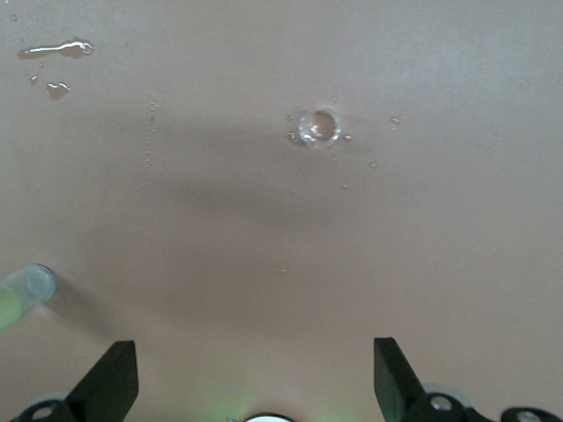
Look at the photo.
how far away is the spot at pixel (209, 226) from the camera in this shot
Use mm. Reply in plain English.
647 mm, roughly.
How far is the spot at pixel (349, 301) from me, looking through this camera? Use mm. Reply in plain English.
Roughly 641 mm.
Find the depth of the spot at pixel (466, 297). Use mm. Reply in plain English.
That's 605 mm.
Depth of the spot at pixel (240, 166) from the viewer? Use mm. Reply in plain English.
Depth: 609 mm.
